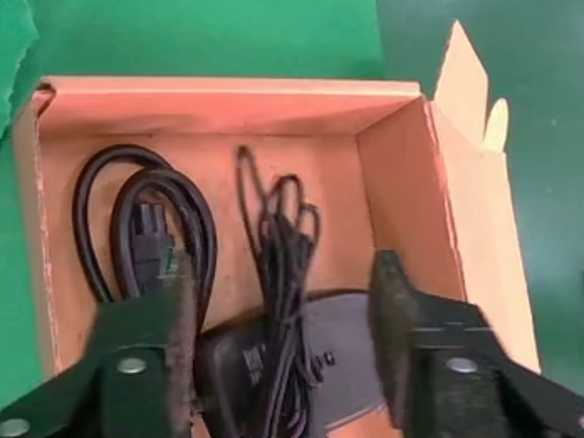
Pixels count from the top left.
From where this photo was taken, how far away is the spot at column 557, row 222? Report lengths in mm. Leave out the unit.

1503

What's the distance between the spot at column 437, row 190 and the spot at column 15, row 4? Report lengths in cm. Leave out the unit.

19.8

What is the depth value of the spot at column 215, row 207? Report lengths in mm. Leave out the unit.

329

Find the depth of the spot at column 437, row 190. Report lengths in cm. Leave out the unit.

34.2

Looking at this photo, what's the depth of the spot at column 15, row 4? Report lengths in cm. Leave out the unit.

29.1

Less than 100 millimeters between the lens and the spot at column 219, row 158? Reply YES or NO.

NO

